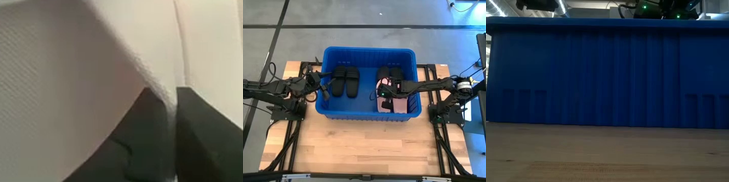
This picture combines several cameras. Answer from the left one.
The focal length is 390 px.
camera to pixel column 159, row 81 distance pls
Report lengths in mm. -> 106 mm.
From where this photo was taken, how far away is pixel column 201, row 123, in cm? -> 8.3 cm.
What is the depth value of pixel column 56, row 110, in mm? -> 149 mm.
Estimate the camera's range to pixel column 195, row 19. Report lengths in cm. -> 12.3 cm.
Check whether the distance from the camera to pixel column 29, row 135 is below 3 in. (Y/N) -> N.
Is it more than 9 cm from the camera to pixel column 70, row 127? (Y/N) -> Y.
